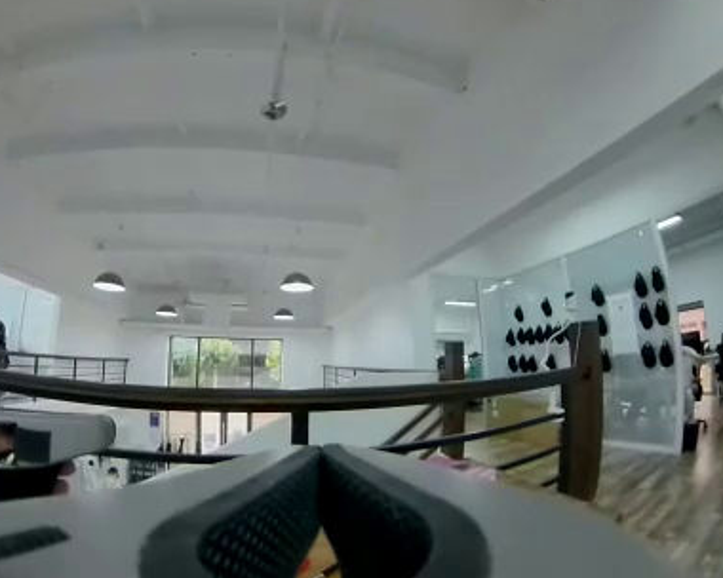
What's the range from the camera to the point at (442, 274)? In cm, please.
452.7 cm.
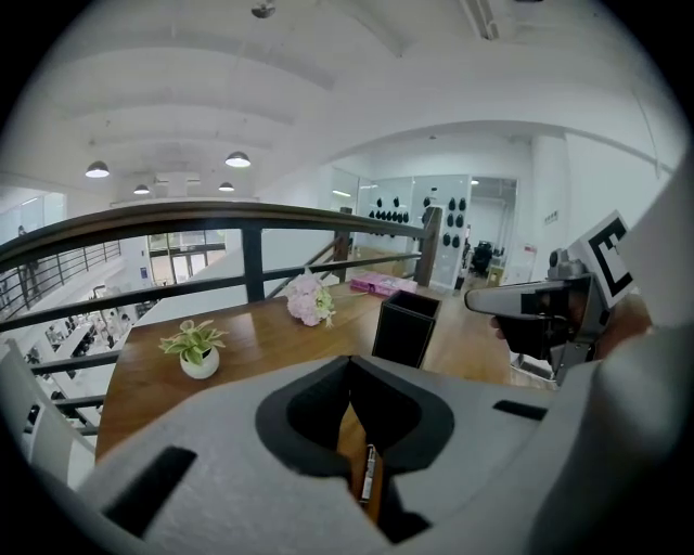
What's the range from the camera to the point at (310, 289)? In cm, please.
36.9 cm.
